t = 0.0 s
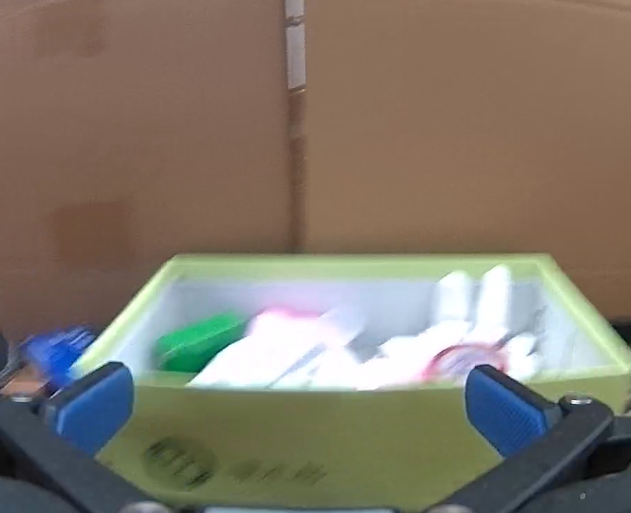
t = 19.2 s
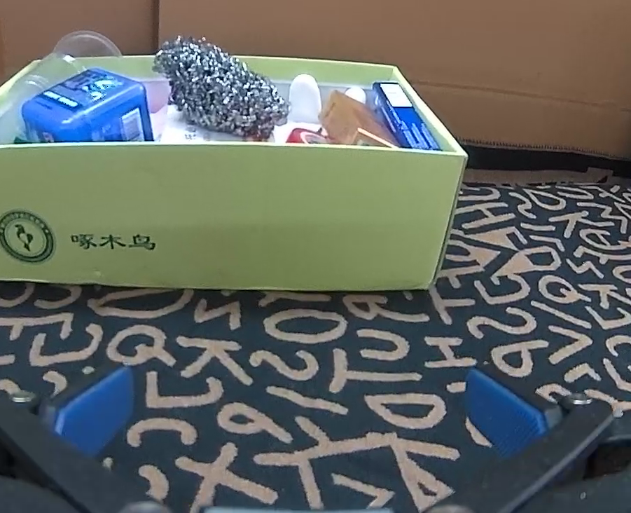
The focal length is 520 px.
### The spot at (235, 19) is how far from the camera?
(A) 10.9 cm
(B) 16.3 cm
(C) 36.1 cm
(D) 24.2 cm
(C) 36.1 cm

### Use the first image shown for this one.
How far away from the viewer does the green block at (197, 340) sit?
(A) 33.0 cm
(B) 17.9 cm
(A) 33.0 cm

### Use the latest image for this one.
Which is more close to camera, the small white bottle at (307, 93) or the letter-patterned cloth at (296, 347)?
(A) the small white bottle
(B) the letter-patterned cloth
(B) the letter-patterned cloth

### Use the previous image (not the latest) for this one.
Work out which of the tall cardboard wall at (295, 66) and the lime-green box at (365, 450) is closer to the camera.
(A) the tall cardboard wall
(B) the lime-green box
(B) the lime-green box

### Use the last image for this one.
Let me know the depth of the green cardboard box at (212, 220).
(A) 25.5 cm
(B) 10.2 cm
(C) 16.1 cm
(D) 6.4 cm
(A) 25.5 cm

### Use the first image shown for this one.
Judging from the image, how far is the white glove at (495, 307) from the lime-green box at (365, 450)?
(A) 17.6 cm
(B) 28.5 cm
(A) 17.6 cm

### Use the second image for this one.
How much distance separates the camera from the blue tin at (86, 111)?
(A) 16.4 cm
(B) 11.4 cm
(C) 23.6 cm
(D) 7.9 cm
(C) 23.6 cm

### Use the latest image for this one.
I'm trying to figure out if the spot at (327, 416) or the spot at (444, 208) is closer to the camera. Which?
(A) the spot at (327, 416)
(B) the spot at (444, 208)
(A) the spot at (327, 416)

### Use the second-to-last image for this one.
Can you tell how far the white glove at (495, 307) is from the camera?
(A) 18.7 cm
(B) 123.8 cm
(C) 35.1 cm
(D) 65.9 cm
(C) 35.1 cm

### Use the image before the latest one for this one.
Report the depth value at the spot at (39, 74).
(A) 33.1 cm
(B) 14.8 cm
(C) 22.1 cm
(A) 33.1 cm

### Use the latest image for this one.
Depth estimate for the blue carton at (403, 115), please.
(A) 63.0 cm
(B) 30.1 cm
(B) 30.1 cm

